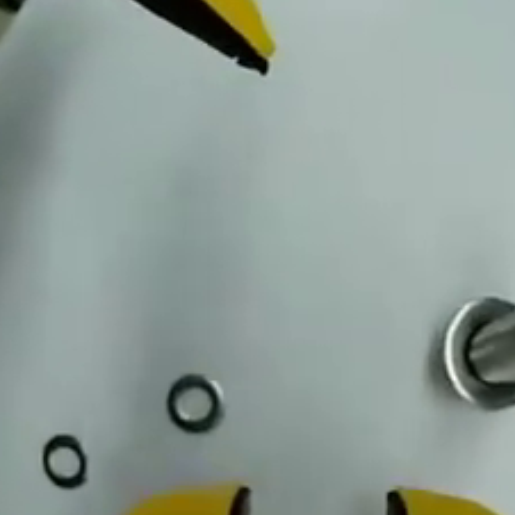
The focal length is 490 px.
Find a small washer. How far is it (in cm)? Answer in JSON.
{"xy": [197, 402], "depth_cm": 15.4}
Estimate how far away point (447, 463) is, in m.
0.149
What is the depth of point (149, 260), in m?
0.168
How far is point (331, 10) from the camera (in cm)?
20.7
